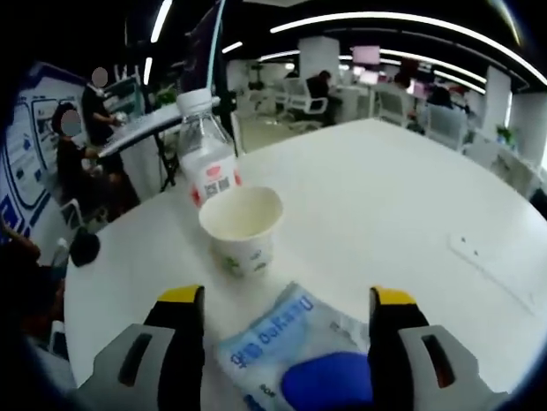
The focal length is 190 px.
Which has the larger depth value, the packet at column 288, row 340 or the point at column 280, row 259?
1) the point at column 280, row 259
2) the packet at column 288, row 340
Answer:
1
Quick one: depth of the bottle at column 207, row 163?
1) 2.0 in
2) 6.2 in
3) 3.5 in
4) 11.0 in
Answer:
2
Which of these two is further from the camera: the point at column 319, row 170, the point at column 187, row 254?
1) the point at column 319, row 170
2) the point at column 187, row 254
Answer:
1
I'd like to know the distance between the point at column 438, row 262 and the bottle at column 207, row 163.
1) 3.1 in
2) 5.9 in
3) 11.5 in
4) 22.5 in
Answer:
3
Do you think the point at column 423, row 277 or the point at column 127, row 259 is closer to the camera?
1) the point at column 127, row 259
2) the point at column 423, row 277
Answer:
2
